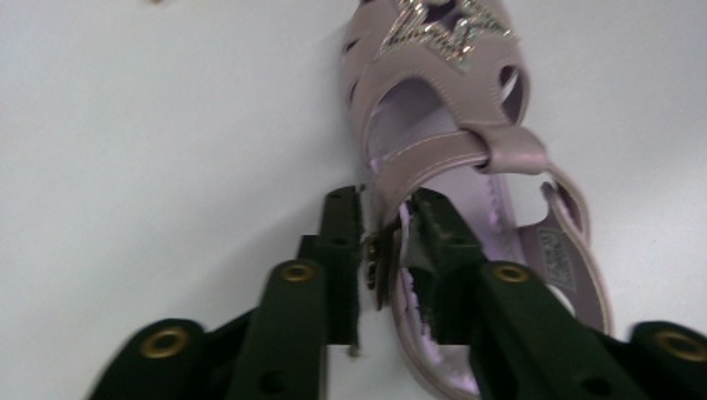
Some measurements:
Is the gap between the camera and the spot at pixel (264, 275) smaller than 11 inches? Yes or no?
yes
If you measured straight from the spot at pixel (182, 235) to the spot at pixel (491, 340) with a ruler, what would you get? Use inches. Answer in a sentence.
I get 5.6 inches.
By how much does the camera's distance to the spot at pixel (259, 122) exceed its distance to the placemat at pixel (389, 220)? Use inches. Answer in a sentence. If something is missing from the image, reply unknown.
unknown
